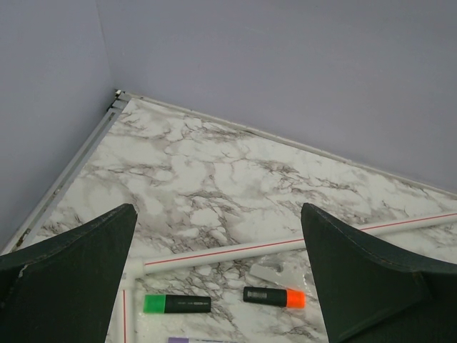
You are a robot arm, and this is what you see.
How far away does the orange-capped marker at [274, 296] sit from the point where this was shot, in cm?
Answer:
46.7 cm, roughly.
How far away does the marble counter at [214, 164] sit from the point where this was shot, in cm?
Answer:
61.4 cm, roughly.
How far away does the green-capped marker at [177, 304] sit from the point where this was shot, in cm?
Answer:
43.5 cm, roughly.
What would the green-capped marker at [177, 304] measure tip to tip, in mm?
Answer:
close to 103 mm
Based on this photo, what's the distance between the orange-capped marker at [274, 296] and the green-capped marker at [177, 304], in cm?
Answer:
roughly 16.0 cm
